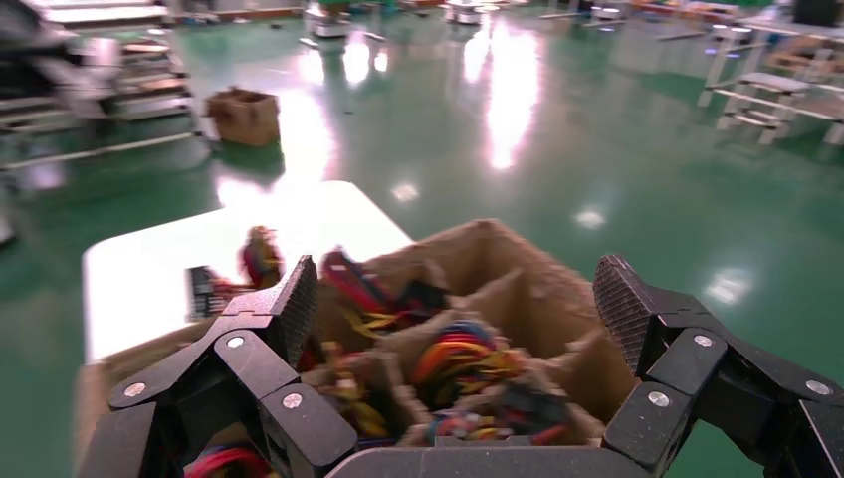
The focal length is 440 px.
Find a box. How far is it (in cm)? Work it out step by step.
Position in the image: (241, 110)
Endpoints: (210, 117), (277, 117)
Size in pixels = 277 − 210 = 67 px
Real size ≈ 42.7 cm
Depth = focal length × real size / size in pixels = 440 × 42.7 / 67 = 280.4 cm
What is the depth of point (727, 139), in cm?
303.4
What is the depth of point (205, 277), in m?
0.384
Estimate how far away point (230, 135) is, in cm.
292.3
